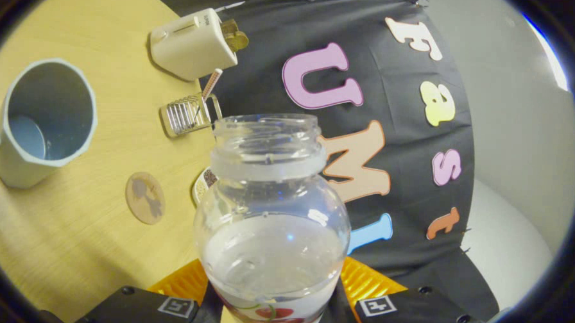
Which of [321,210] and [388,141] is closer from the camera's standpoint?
[321,210]

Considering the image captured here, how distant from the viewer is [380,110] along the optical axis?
820 mm

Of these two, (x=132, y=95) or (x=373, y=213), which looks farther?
(x=373, y=213)

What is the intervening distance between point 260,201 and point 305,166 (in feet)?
0.07

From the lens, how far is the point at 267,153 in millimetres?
72

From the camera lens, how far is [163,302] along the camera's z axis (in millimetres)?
57

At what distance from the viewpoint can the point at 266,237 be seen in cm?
7.3

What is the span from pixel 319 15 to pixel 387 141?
746 mm

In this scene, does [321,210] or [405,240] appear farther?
[405,240]

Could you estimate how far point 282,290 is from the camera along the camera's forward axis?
0.07 metres

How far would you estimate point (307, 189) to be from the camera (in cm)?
8.1

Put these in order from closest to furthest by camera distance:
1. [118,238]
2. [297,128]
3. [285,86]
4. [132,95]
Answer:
[297,128]
[118,238]
[132,95]
[285,86]

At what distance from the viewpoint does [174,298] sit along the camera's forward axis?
0.203ft

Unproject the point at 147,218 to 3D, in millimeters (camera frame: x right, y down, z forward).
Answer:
(-197, 92, 240)

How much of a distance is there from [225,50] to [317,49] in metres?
0.53

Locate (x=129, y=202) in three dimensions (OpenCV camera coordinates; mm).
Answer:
(-205, 60, 213)

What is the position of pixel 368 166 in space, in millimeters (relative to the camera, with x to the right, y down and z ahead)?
(344, 25, 847)

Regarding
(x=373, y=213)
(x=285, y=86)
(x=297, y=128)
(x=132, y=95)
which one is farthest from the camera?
(x=373, y=213)

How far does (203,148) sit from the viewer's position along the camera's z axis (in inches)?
22.07

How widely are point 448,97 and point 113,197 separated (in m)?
1.35

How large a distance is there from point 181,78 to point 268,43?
45.0 centimetres

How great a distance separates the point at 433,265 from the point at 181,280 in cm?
143.5

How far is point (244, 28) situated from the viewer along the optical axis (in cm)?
73.4
